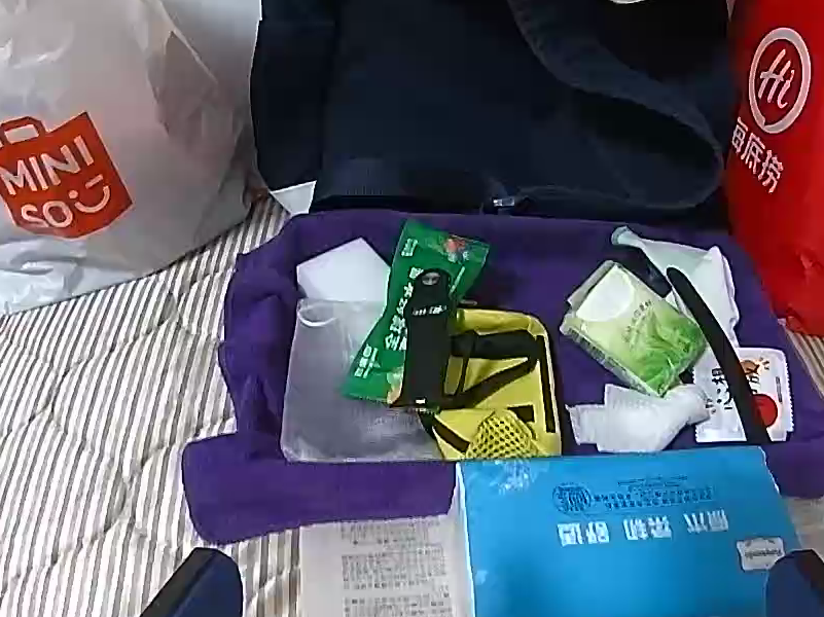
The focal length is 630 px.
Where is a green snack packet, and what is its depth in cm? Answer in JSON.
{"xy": [619, 321], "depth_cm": 37.0}
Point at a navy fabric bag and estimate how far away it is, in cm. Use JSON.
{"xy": [460, 51], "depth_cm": 43.6}
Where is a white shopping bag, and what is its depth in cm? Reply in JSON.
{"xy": [77, 140], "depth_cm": 29.2}
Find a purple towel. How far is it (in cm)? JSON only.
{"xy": [243, 493], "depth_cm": 28.5}
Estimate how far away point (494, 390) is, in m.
0.352
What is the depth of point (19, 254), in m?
0.345
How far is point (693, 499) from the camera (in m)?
0.273
